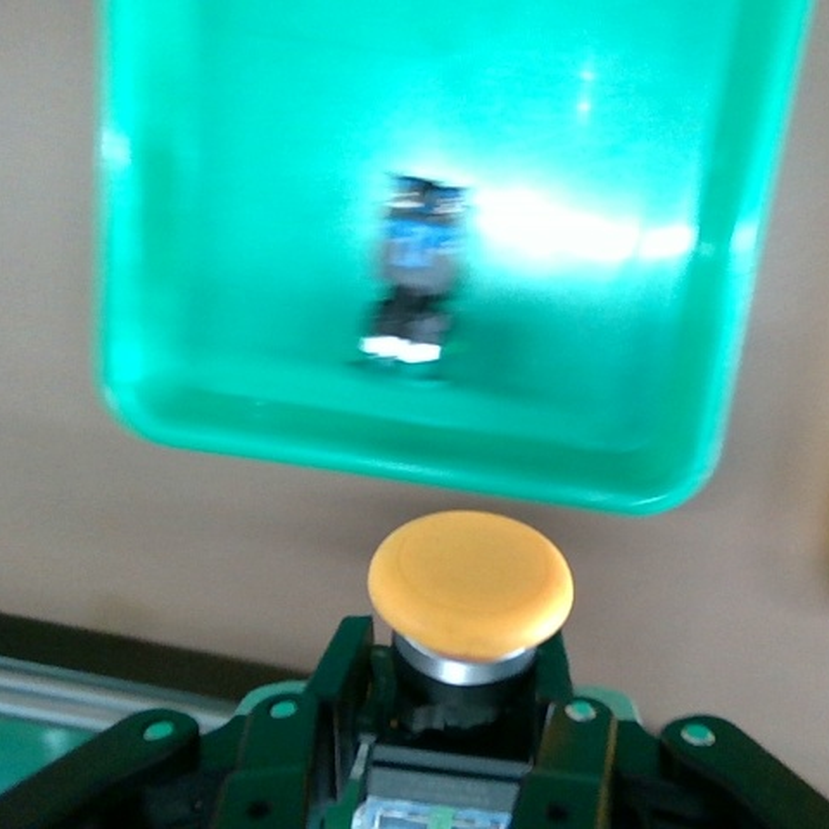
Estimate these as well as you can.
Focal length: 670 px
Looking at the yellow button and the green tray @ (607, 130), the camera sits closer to the yellow button.
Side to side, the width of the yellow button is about 1.7 in.
